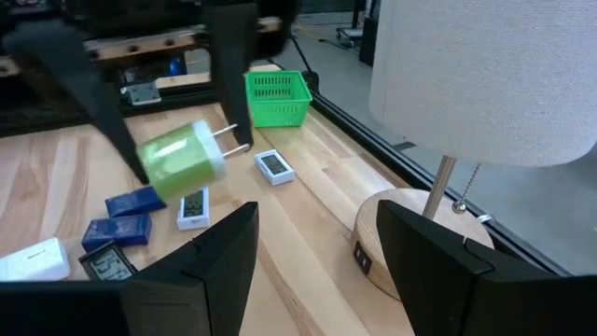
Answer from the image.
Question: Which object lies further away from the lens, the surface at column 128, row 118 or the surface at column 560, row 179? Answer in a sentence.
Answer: The surface at column 560, row 179 is further away.

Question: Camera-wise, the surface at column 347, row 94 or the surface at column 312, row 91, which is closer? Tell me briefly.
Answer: Should be the surface at column 312, row 91.

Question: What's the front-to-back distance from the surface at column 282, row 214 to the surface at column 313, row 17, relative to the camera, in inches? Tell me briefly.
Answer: Something like 186 in.

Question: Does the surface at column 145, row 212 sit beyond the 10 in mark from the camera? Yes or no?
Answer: yes

